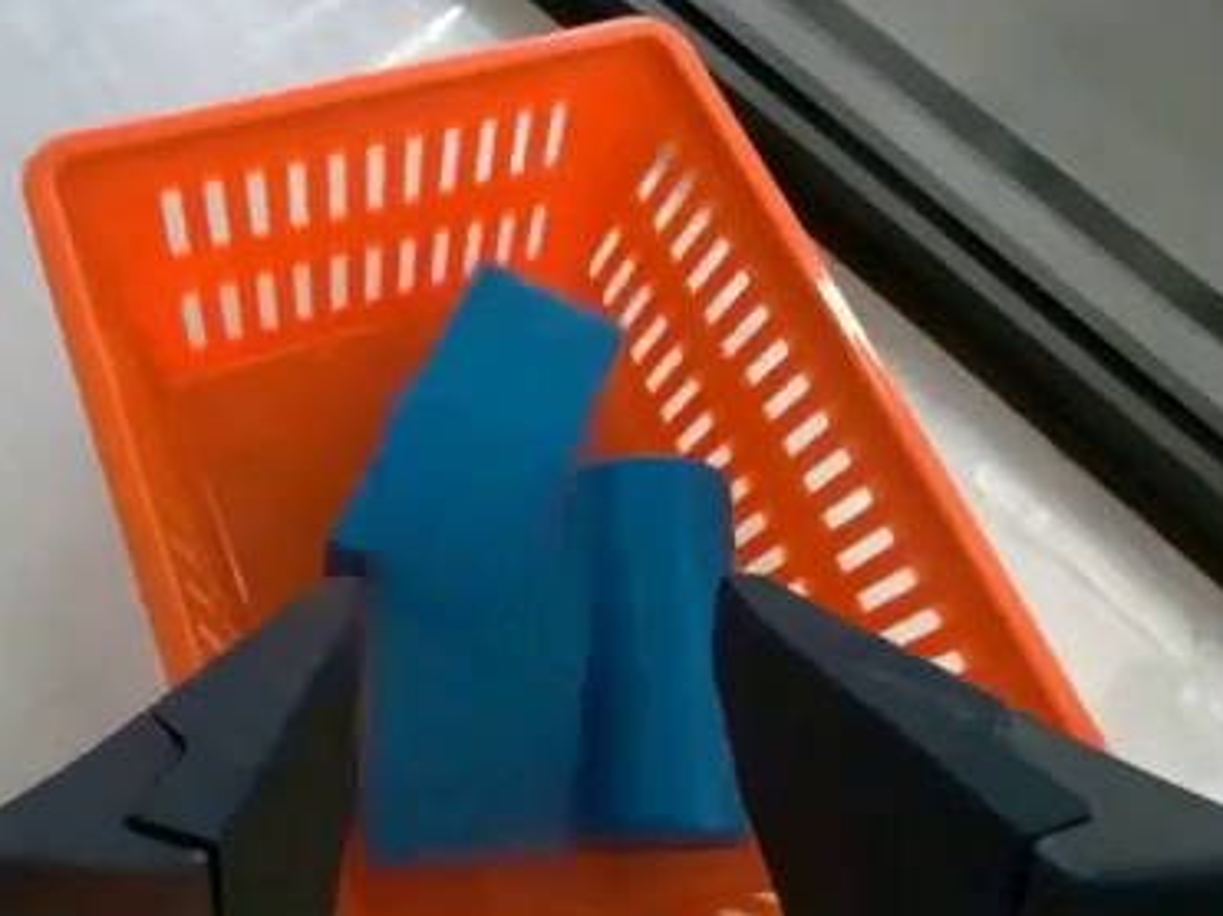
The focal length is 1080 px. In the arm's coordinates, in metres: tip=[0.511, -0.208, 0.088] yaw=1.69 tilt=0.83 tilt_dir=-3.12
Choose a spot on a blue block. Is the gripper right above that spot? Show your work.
Blue block: pixel (657, 766)
Spot straight below the gripper: (497, 739)
Gap right in the picture ≈ 0.025 m
Gap up in the picture ≈ -0.003 m
Picture right, in the arm's axes = (cos(yaw), sin(yaw)) = (cos(1.69), sin(1.69)) = (-0.119, 0.993)
Picture up, in the arm's axes = (-sin(yaw), cos(yaw)) = (-0.993, -0.119)
Move = gap right × picture right + gap up × picture up = 0.025 × (-0.119, 0.993) + (-0.003) × (-0.993, -0.119) = (0.000, 0.025) m
New position = tip + move = (0.511, -0.208) + (0.000, 0.025) = (0.511, -0.183) m
Length of the move = √(0.000² + 0.025²) = 0.025 m
Lined up (within 0.02 m)? 0.025 ≥ 0.02, so no
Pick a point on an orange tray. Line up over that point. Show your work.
Orange tray: pixel (268, 229)
Spot straight below the gripper: (497, 739)
Gap right in the picture ≈ -0.041 m
Gap up in the picture ≈ 0.085 m
Picture right, in the arm's axes = (cos(yaw), sin(yaw)) = (cos(1.69), sin(1.69)) = (-0.119, 0.993)
Picture up, in the arm's axes = (-sin(yaw), cos(yaw)) = (-0.993, -0.119)
Move = gap right × picture right + gap up × picture up = -0.041 × (-0.119, 0.993) + 0.085 × (-0.993, -0.119) = (-0.080, -0.051) m
New position = tip + move = (0.511, -0.208) + (-0.080, -0.051) = (0.431, -0.259) m
Length of the move = √((-0.080)² + (-0.051)²) = 0.095 m
Lined up before moving (within 0.02 m)? 0.095 ≥ 0.02, so no
